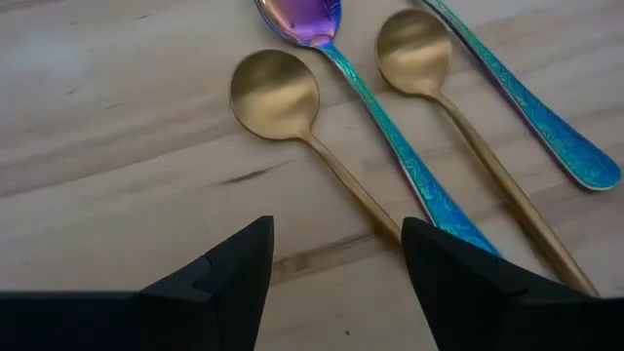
Say the depth of point x=559, y=272.
A) 3.1 centimetres
B) 6.0 centimetres
C) 11.9 centimetres
D) 23.3 centimetres
C)
Point x=403, y=185: more than 6 centimetres from the lens or not?
A) Yes
B) No
A)
depth of point x=444, y=222
A) 6.7 centimetres
B) 12.1 centimetres
B)
farther from camera: point x=252, y=212 or point x=84, y=32?
A) point x=84, y=32
B) point x=252, y=212
A)
